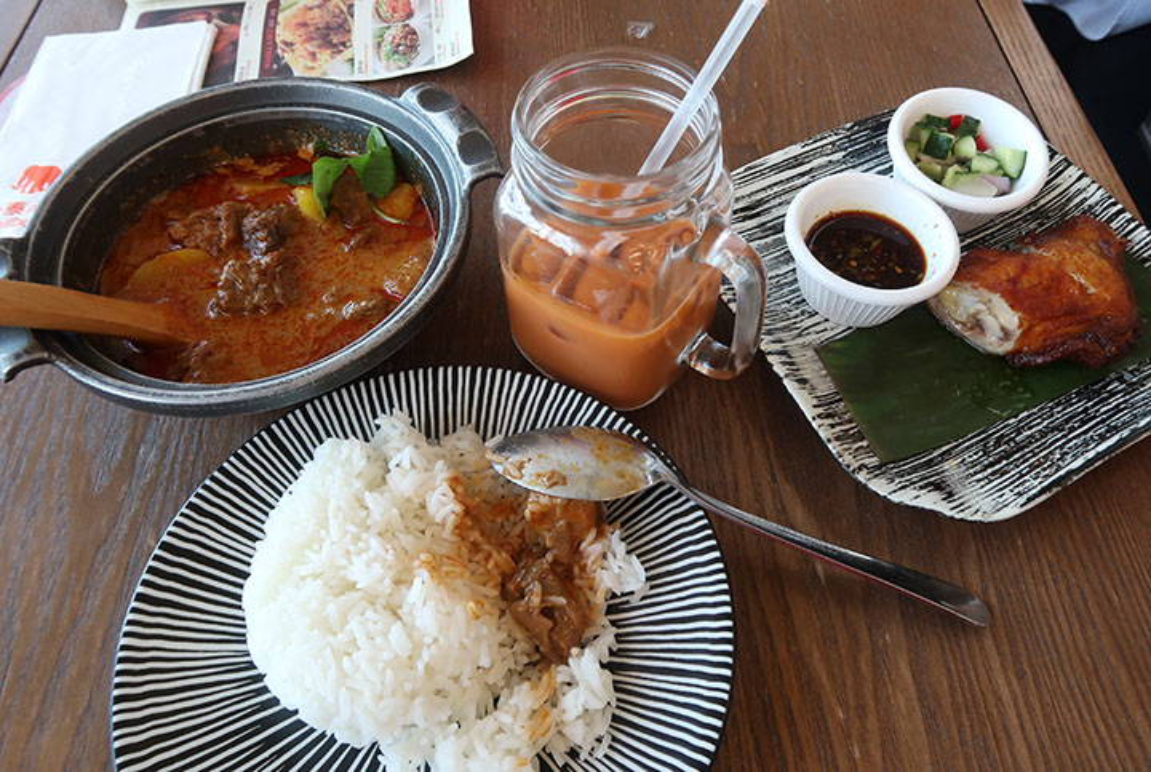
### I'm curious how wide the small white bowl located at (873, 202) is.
Around 7.3 centimetres

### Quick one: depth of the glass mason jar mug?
Around 29.0 centimetres

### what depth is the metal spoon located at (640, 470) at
Around 30.2 centimetres

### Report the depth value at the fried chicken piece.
Around 35.6 centimetres

